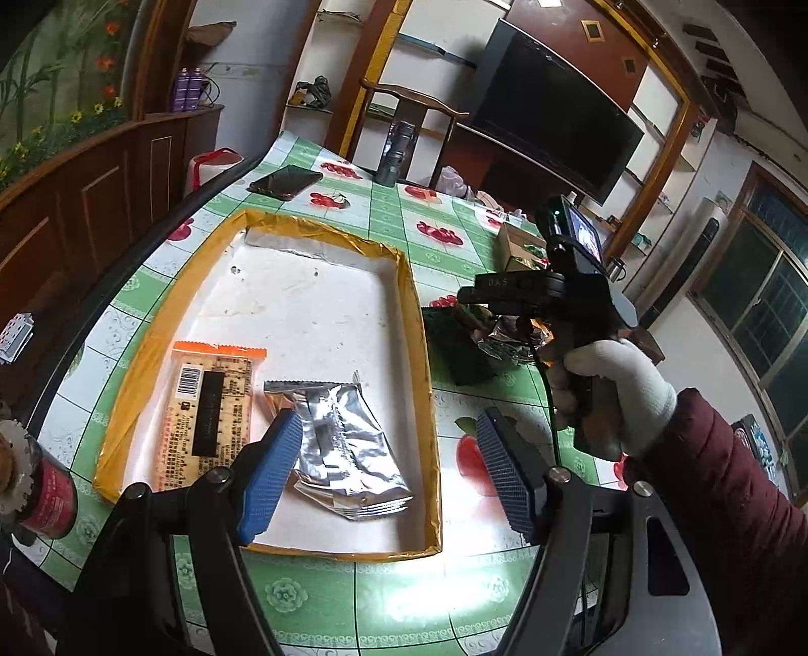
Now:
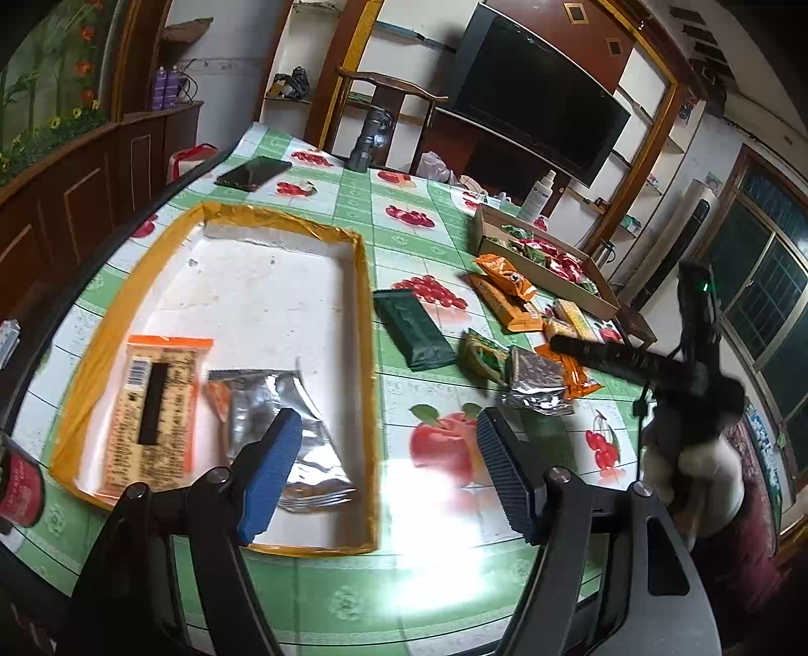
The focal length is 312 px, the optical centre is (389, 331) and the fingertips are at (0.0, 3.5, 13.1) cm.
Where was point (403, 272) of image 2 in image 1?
[440, 290]
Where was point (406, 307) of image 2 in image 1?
[446, 324]
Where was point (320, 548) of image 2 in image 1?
[381, 554]
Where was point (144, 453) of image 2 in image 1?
[201, 465]
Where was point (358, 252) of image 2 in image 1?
[401, 269]
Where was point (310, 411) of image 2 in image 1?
[371, 423]
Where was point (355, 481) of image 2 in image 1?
[413, 489]
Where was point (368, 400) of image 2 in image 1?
[427, 413]
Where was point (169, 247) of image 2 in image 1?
[215, 252]
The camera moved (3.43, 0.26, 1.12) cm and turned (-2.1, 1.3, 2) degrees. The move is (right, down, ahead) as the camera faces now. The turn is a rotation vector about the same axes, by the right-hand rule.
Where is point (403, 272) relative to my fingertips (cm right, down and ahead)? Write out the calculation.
Same point in image 1: (440, 290)
Lens distortion: small
With the camera's turn undone = (440, 290) rotated by (2.1, -1.3, -2) degrees = (431, 277)
Parallax in x = 431 - 403 = 28 px
Pixels from centre = 431 - 389 = 42 px
Depth = (focal length * move right - pixels from centre * move ahead) / parallax = (312 * 3.43 - 42 * 1.12) / 28 = (1070.16 - 47.04) / 28 = 1023.12 / 28 = 36.5 cm
Right of the camera = (x - centre x) * depth / focal length = (403 - 389) * 36.5 / 312 = 1.6 cm
Down from the camera = (y - centre y) * depth / focal length = (272 - 331) * 36.5 / 312 = -6.9 cm
From the fingertips = (right, down, depth) - fingertips = (1.6, -6.9, 36.5) - (0.0, 3.5, 13.1) = (1.6, -10.4, 23.4) cm
Would closing now pinch that exact spot? no
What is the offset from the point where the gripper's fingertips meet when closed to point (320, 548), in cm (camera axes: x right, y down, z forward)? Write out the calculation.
Same point in image 1: (381, 554)
Lens distortion: too large to triangulate
Estimated depth ≈ 14.0 cm
Right of the camera ≈ -3.8 cm
Down from the camera ≈ 12.1 cm
From the fingertips = (right, down, depth) - fingertips = (-3.8, 12.1, 14.0) - (0.0, 3.5, 13.1) = (-3.8, 8.6, 0.9) cm
Would closing now pinch that exact spot? no
